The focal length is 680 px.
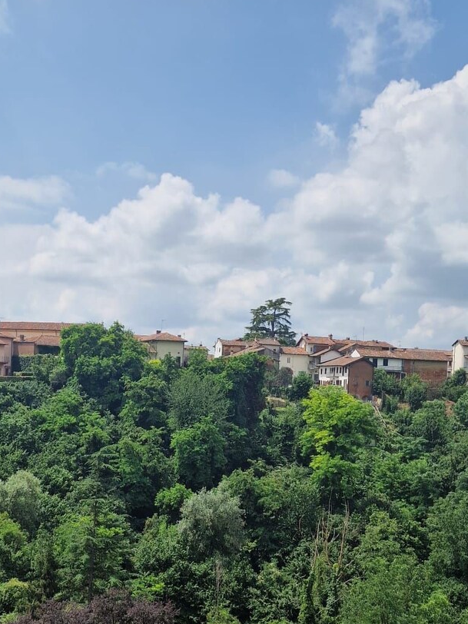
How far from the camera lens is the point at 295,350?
219 feet

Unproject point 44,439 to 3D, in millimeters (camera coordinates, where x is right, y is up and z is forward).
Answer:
(-11649, -7862, 40262)

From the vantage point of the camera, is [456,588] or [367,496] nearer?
[456,588]

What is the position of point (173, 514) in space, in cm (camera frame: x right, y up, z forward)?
(-314, -1062, 3451)

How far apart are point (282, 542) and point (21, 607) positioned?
14.2m

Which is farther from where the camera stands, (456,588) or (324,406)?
(324,406)

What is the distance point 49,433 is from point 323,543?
1880cm

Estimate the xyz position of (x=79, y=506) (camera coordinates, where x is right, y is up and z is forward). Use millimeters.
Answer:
(-7469, -9427, 31592)

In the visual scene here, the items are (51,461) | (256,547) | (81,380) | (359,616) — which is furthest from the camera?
(81,380)

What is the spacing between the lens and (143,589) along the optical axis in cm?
2494

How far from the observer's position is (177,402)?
4420 cm

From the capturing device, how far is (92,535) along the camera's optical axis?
23.3m

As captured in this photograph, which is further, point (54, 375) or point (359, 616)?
point (54, 375)

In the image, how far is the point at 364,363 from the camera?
59718mm

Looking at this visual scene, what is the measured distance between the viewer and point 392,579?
2155 cm

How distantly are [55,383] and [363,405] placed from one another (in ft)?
77.5

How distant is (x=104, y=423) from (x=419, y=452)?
19.1 m

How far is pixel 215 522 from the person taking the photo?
28145mm

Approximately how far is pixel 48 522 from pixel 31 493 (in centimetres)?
164

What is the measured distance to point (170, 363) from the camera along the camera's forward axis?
54.5 meters

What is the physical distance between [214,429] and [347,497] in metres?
8.98

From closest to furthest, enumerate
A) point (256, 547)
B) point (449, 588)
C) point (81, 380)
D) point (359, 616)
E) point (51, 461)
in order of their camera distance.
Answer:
1. point (359, 616)
2. point (449, 588)
3. point (256, 547)
4. point (51, 461)
5. point (81, 380)

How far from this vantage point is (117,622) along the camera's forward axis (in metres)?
20.1
